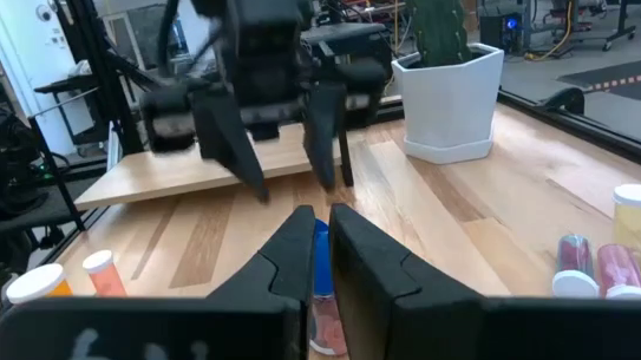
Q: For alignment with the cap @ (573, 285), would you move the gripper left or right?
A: right
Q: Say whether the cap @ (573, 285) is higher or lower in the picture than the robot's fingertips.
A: lower
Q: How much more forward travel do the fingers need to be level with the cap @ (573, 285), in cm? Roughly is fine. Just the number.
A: 13
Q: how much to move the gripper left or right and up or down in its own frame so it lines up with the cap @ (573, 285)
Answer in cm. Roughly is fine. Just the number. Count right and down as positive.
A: 20, 13
